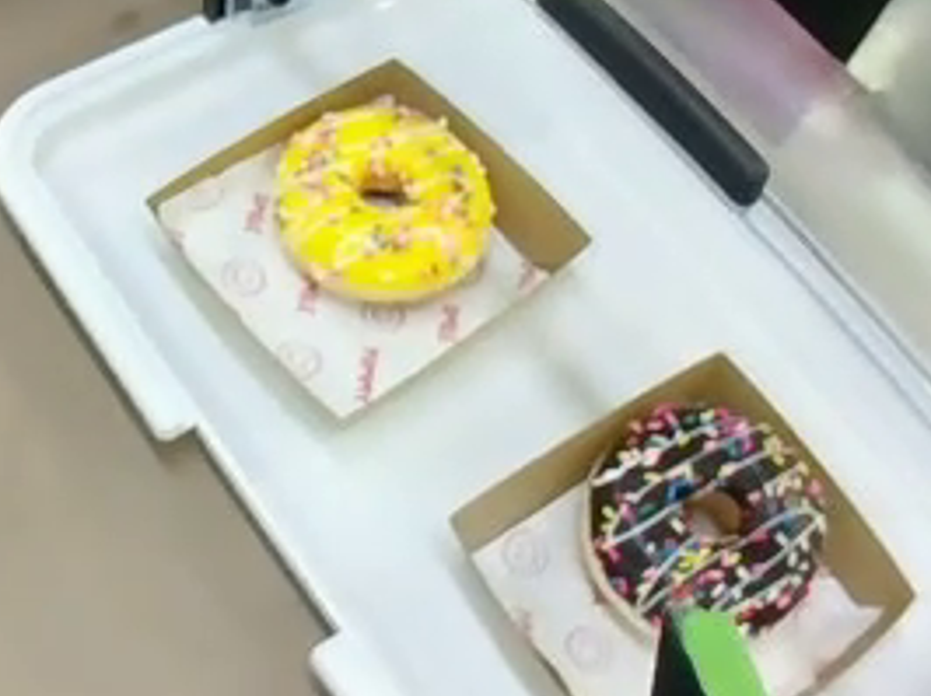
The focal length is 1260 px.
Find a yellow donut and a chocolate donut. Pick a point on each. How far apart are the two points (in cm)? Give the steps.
Yellow donut: pixel (386, 208), depth ≈ 54.9 cm
Chocolate donut: pixel (712, 515), depth ≈ 45.4 cm
Offset in the image plane ≈ 16.8 cm
Depth offset = 54.9 − 45.4 = 9.5 cm
Total distance = √(offset in the image plane² + depth offset²) = √(16.8² + 9.5²) = 19.3 cm
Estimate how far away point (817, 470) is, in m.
0.470
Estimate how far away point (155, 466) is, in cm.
49.4
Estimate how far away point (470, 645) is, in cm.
45.2
